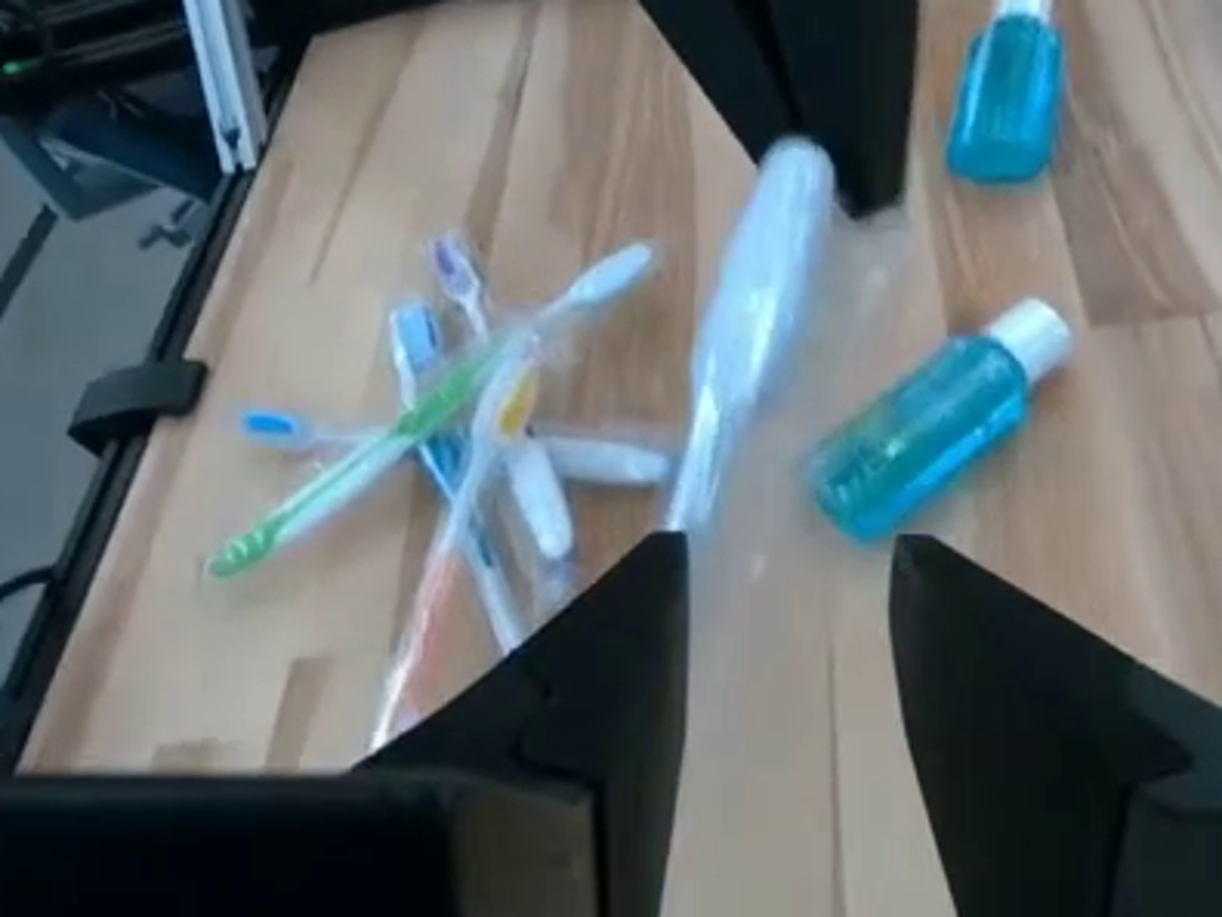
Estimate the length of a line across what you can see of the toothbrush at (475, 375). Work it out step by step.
Actual size ≈ 18.4 cm
Edge pixels: (213, 576), (642, 248)
Apparent size = √((642 − 213)² + (576 − 248)²) = 540 px
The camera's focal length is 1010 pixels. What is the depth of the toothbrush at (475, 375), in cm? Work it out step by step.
Distance from the camera = focal length × actual size / apparent size = 1010 × 18.4 / 540 = 34.4 cm
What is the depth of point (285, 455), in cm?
38.2
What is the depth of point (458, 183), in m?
0.451
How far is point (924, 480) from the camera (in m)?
0.288
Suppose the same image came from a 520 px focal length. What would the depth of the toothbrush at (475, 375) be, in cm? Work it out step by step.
Distance from the camera = focal length × actual size / apparent size = 520 × 18.4 / 540 = 17.7 cm
